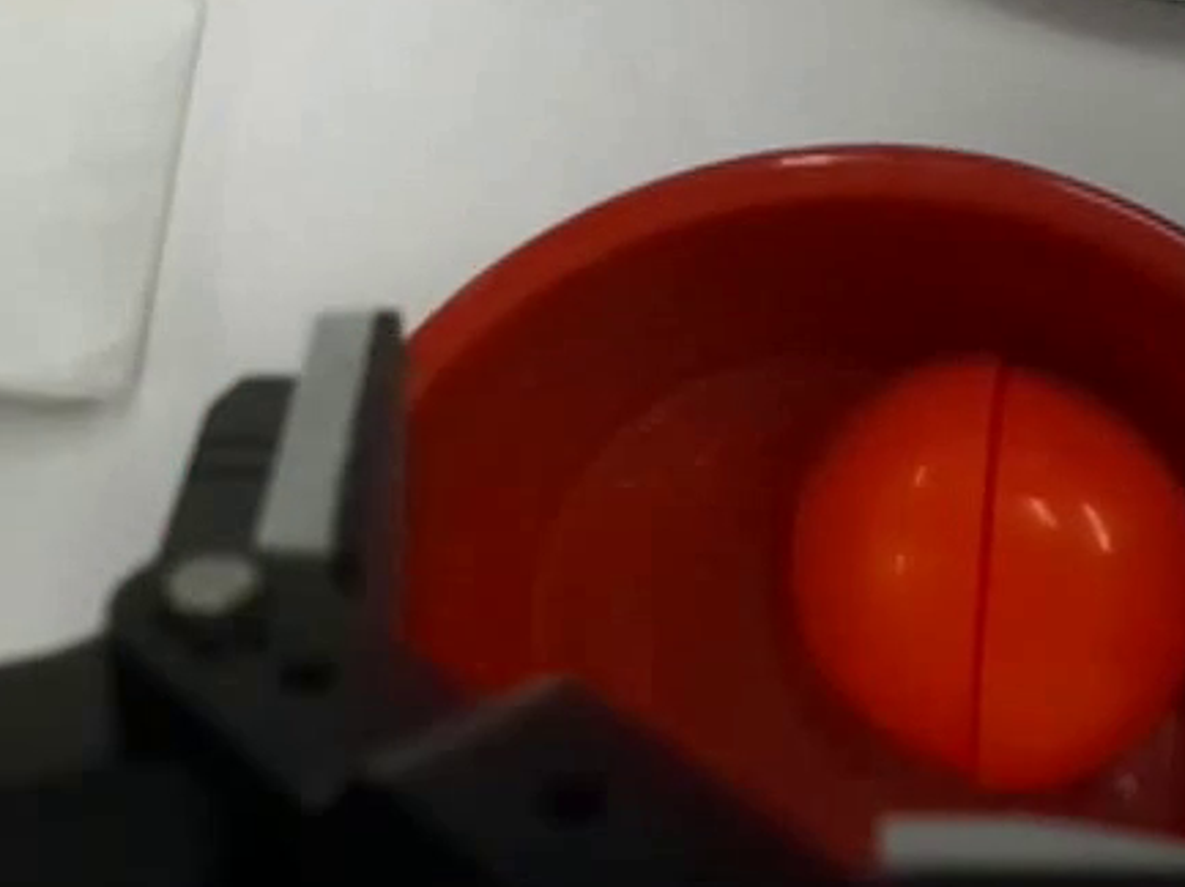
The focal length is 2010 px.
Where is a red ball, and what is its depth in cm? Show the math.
Pixel: (994, 573)
Edge pixels: (821, 456), (1178, 694)
Size in the image = √((1178 − 821)² + (694 − 456)²) = 429 px
Physical size ≈ 5.8 cm
Distance = focal length × physical size ÷ size in the image = 2010 × 5.8 ÷ 429 = 27.2 cm
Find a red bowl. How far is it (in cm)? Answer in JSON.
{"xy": [641, 368], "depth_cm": 30.1}
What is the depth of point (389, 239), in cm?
31.7
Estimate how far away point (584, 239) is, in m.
0.261
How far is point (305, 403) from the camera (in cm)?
13.8
